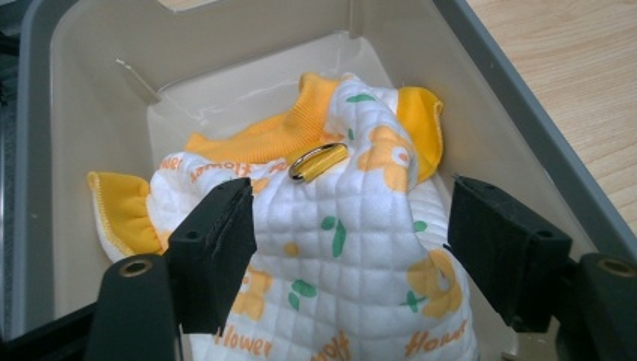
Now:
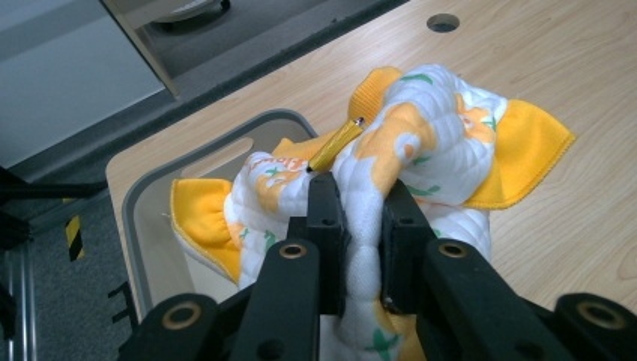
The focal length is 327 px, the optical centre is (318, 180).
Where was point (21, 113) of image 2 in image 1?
out of view
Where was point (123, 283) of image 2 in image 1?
hidden
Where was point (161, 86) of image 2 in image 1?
out of view
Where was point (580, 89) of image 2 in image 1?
out of view
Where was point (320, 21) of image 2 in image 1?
out of view
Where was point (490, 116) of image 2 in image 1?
moved
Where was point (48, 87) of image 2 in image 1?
out of view
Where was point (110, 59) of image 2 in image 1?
out of view
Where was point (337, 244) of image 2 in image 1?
on the gripper
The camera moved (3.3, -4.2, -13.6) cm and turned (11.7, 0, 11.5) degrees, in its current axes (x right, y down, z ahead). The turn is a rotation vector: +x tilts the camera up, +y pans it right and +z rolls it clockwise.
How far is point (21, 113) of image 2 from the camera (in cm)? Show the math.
In image 1: out of view, so can't triangulate
Estimated depth ≈ 119.2 cm
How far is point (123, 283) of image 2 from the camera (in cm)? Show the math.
In image 1: hidden, so can't triangulate
Estimated depth ≈ 103.2 cm
